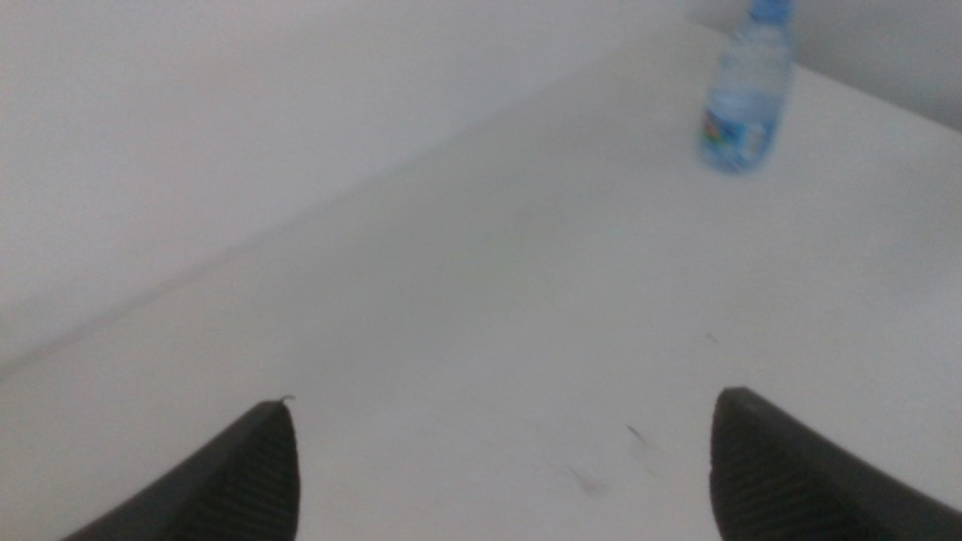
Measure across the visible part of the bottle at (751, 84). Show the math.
True span: about 6.5 cm
Edge pixels: (715, 74), (787, 94)
Span in the image = sqrt((787 - 715)^2 + (94 - 74)^2) = 75 px
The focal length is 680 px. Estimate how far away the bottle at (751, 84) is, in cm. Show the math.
Depth = focal length * true span / span in the image = 680 * 6.5 / 75 = 58.9 cm
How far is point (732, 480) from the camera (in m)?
0.109
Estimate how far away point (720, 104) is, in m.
0.574
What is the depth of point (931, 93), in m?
0.759
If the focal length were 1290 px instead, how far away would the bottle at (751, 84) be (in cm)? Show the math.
Depth = focal length * true span / span in the image = 1290 * 6.5 / 75 = 111.8 cm
